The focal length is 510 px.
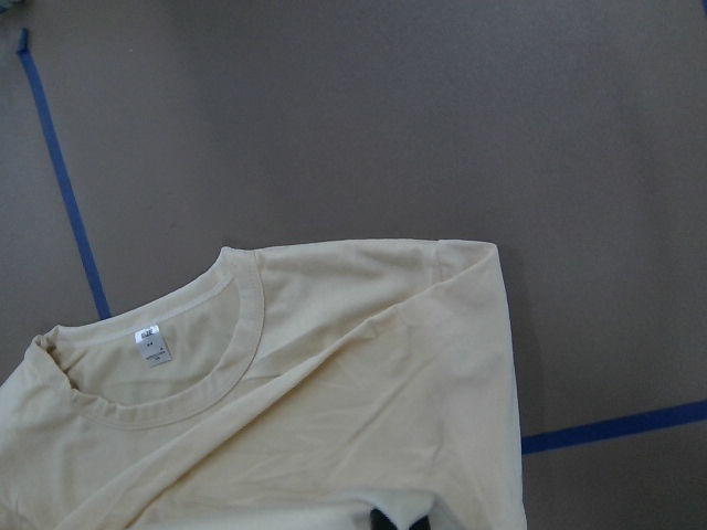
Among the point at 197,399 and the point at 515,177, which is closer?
the point at 515,177

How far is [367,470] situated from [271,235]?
15.5cm

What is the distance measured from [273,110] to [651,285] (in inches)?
9.17

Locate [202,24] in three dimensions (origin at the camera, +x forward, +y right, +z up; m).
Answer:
(0.323, -0.096, 0.151)

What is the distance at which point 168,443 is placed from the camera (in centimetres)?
34.7

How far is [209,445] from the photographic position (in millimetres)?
338

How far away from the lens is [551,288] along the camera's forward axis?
0.275 meters

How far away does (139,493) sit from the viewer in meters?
0.353

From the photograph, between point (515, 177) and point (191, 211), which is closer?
point (515, 177)

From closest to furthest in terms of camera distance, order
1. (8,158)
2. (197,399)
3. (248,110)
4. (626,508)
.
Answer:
(626,508) → (248,110) → (197,399) → (8,158)

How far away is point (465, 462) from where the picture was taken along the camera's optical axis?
0.290 m

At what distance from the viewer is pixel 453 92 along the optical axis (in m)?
0.282

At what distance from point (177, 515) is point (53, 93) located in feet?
1.003

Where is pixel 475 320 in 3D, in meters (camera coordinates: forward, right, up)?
(0.279, 0.066, -0.031)

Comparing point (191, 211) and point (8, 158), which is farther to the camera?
point (8, 158)

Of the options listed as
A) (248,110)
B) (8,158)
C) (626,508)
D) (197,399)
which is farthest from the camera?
(8,158)

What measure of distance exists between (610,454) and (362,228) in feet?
0.596

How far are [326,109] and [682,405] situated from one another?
250 mm

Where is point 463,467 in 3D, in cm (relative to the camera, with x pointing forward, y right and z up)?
(29.0, 6.2, -11.6)

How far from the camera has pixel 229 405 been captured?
1.091 ft

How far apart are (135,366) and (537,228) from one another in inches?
10.82

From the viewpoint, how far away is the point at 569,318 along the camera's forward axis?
10.75 inches

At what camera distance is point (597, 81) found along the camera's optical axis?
0.262 metres
